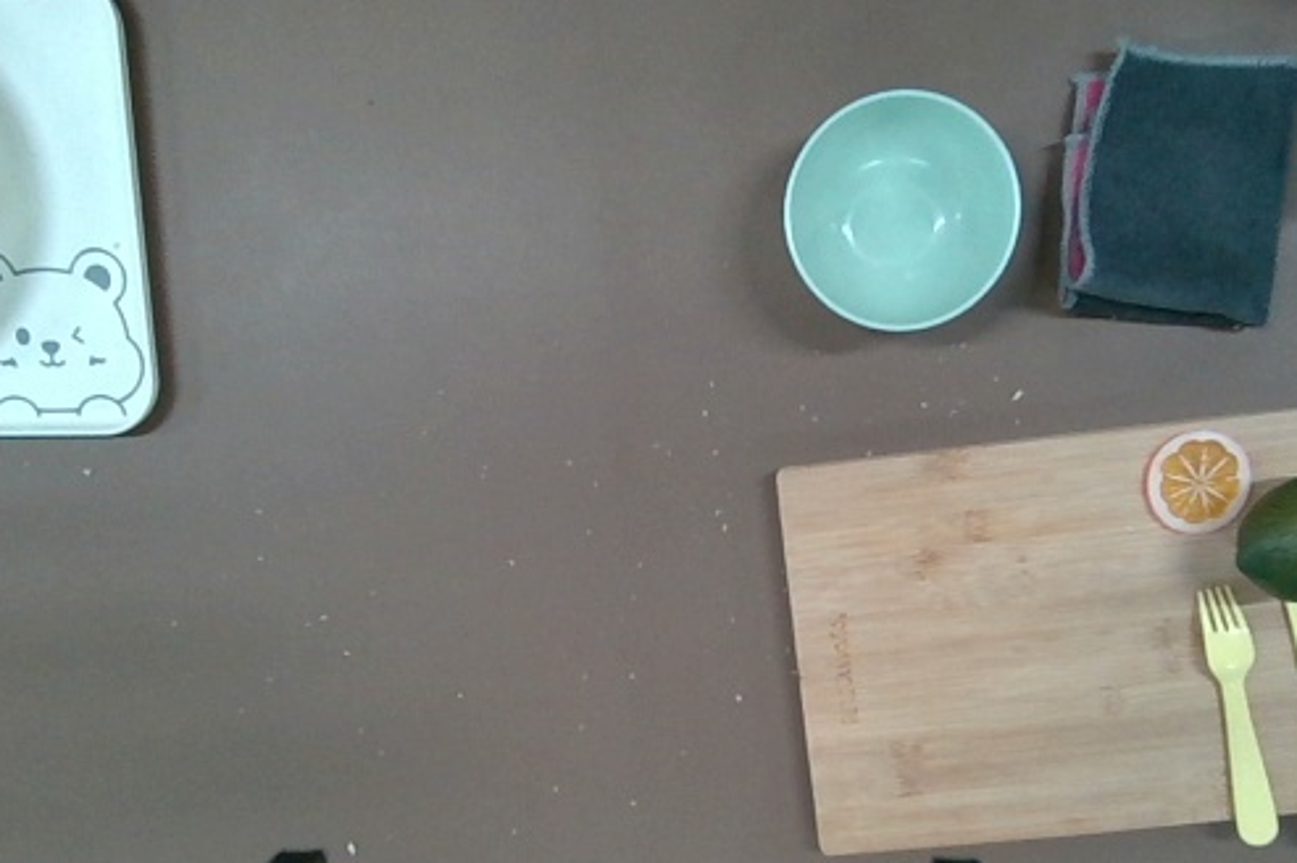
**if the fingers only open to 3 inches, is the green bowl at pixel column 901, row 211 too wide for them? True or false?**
True

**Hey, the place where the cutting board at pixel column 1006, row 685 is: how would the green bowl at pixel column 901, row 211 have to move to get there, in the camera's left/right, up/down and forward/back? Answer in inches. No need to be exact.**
3 inches to the right, 10 inches down and 1 inch forward

